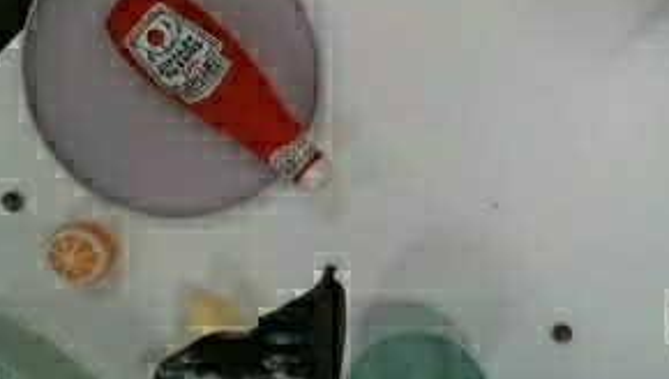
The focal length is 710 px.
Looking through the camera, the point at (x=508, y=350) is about 21.2 inches away.
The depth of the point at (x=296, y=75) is 21.1 inches.
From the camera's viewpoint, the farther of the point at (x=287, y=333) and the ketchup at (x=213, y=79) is the ketchup at (x=213, y=79).
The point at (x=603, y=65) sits 20.8 inches from the camera.
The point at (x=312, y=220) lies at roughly 21.4 inches from the camera.
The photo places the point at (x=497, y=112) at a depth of 21.0 inches.
